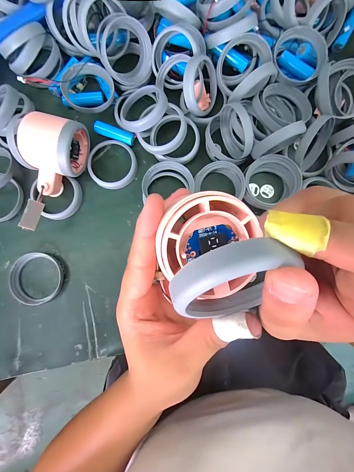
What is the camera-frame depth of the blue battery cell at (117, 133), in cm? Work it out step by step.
Opposite edges: (93, 125), (134, 140)
Real size across the line of sight ≈ 5.2 cm
Apparent size = √((134 − 93)² + (140 − 125)²) = 44 px
Focal length ≈ 230 px
Distance = focal length × real size / apparent size = 230 × 5.2 / 44 = 27.2 cm
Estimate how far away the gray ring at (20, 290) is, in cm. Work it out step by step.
Opposite edges: (8, 279), (64, 279)
Real size across the line of sight ≈ 6.4 cm
Apparent size = 64 − 8 = 56 px
Distance = focal length × real size / apparent size = 230 × 6.4 / 56 = 26.3 cm
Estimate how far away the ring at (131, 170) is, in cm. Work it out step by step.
Opposite edges: (87, 166), (137, 166)
Real size across the line of sight ≈ 6.1 cm
Apparent size = 137 − 87 = 50 px
Distance = focal length × real size / apparent size = 230 × 6.1 / 50 = 28.1 cm
